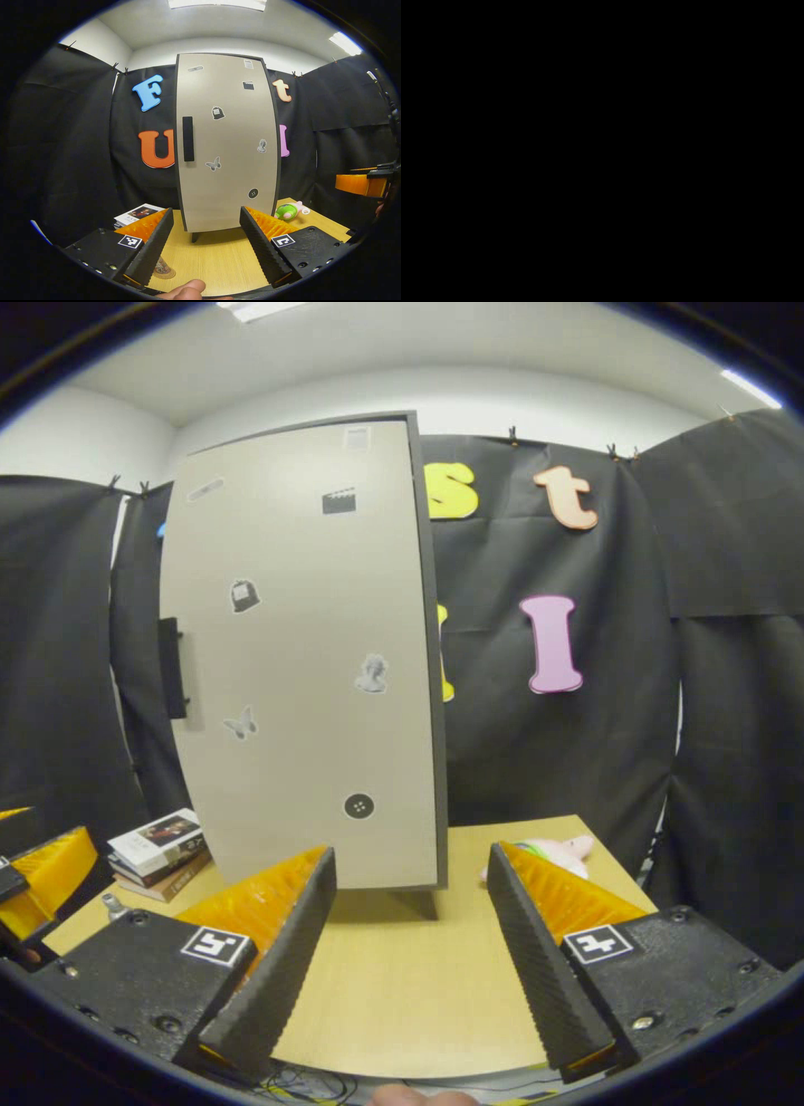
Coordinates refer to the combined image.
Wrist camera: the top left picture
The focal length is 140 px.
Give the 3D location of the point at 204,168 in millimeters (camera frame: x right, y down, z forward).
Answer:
(13, 71, 434)

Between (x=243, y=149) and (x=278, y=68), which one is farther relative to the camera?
(x=278, y=68)

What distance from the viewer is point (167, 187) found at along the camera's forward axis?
0.881 m

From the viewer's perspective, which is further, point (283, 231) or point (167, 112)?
point (167, 112)

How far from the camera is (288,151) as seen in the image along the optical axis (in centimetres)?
86.3

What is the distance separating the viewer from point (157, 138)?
0.908m

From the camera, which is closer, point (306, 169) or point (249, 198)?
point (249, 198)

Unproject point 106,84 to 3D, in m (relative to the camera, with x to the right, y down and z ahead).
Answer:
(-0.791, -0.617, 0.773)

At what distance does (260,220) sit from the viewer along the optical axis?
0.333 ft

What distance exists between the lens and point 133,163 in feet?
2.914

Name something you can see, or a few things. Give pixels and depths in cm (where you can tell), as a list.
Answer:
- tall cabinet (227,142): 43.1 cm
- round brown coaster (163,269)
- black handle (188,138): 41.9 cm
- green-and-pink plush toy (288,210): 49.9 cm

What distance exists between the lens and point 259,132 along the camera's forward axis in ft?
1.411

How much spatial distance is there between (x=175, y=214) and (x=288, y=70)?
1788mm

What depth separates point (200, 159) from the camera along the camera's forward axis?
43.2 cm

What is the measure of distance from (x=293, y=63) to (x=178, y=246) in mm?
2028

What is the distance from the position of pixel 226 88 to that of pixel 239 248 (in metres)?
0.741

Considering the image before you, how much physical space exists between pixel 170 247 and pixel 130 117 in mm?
998

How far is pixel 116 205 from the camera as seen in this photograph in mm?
804
